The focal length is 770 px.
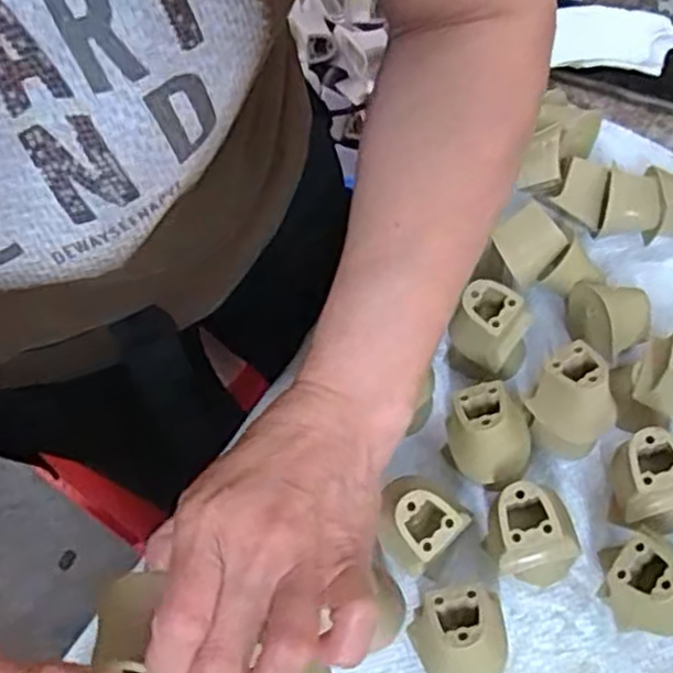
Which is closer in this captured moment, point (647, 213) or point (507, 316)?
point (507, 316)

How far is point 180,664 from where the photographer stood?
0.882ft

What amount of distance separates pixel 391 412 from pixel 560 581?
17.7 centimetres

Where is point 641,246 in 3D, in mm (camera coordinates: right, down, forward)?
(208, -61, 502)

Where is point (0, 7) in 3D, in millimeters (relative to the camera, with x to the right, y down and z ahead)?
(-95, -94, 232)

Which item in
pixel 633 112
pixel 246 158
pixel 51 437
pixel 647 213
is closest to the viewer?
pixel 246 158

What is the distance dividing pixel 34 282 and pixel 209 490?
10.1 centimetres

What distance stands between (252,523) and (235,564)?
15 millimetres

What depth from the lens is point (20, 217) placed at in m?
0.275

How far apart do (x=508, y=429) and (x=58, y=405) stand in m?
0.490

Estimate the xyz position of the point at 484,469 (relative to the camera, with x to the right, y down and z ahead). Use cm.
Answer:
(8.0, 7.1, 40.3)

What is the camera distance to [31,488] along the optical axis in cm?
125.2

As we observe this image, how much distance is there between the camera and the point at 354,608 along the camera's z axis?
26.9 centimetres

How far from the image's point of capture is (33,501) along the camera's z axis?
1244 millimetres

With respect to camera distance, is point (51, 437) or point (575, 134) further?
point (51, 437)

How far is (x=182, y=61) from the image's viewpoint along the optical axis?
25.0 centimetres

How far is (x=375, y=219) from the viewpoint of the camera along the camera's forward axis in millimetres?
316

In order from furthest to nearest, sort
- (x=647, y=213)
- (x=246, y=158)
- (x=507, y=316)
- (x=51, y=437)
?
(x=51, y=437)
(x=647, y=213)
(x=507, y=316)
(x=246, y=158)

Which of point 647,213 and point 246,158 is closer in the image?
point 246,158

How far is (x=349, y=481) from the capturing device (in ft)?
1.010

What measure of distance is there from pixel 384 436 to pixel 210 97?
0.147 meters

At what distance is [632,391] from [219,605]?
0.863 ft

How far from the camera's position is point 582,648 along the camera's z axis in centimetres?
40.1
